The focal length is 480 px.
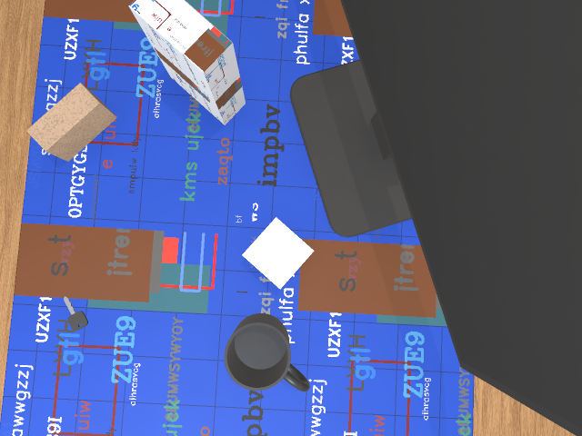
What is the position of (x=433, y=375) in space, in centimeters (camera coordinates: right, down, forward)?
(17.9, 19.9, 60.0)

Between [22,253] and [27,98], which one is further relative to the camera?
[27,98]

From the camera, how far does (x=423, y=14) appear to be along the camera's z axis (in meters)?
0.354

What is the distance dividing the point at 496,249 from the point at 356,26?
302 mm

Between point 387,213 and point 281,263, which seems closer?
point 281,263

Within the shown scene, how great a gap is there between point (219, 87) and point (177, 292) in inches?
10.23

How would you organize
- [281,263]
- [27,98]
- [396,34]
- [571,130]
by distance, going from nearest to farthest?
[571,130] < [396,34] < [281,263] < [27,98]

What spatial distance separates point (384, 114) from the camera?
1.704 feet

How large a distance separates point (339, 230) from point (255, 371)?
202 millimetres

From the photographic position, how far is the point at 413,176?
1.593 ft

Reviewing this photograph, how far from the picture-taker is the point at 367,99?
619 mm

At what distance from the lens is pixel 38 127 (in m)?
0.553

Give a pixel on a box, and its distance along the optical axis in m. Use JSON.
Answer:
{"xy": [193, 54], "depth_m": 0.446}

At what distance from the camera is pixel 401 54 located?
16.50 inches

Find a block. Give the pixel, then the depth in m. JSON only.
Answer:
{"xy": [277, 252], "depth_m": 0.550}

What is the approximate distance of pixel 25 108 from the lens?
1313 millimetres

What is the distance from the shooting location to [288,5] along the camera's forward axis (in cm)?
63.8

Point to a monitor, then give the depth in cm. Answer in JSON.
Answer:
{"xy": [468, 173], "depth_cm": 35.8}

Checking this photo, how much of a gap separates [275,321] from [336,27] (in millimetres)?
392

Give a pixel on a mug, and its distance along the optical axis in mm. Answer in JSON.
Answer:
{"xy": [262, 355], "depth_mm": 593}

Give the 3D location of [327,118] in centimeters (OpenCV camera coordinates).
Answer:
(4.8, -12.9, 61.5)
